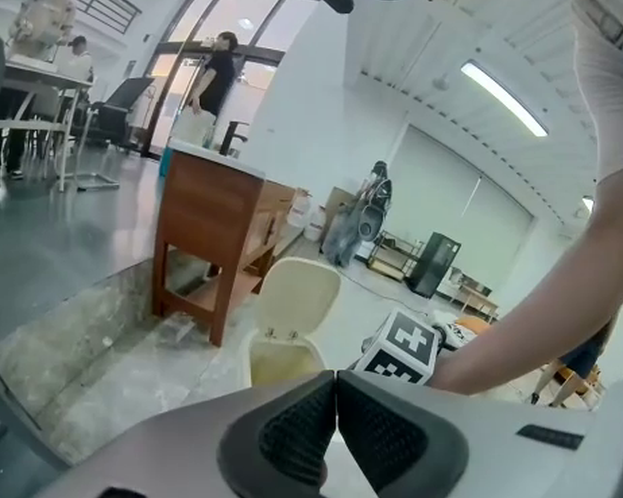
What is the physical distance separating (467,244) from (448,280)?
0.835 metres

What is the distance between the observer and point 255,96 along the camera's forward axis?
361.4 centimetres

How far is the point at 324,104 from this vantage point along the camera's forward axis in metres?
3.207

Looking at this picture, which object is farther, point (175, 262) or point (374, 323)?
point (374, 323)

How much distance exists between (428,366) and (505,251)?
5.226 meters

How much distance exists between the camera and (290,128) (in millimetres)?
3351

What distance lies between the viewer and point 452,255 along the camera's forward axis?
2.934m

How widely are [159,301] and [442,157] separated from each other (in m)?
4.373

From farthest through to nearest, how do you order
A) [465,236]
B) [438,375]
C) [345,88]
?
[465,236] → [345,88] → [438,375]

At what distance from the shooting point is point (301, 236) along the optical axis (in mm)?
3155

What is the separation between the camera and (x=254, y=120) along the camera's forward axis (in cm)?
337.7

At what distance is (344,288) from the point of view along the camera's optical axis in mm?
2204

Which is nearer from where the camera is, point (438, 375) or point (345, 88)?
point (438, 375)

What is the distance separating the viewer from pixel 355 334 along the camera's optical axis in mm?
1420

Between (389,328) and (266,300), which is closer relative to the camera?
(389,328)

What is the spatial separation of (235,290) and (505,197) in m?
5.058

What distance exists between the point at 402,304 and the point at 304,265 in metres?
2.417

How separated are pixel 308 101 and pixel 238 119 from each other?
1468mm

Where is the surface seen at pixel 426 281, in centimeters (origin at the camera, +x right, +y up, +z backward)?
(195.4, -52.4, -309.4)

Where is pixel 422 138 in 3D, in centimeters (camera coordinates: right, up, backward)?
(193.9, 206.4, -318.3)

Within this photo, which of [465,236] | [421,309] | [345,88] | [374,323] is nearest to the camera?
[374,323]

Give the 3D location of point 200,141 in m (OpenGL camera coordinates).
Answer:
(-1.563, 1.522, -2.600)

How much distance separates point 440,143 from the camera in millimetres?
3159
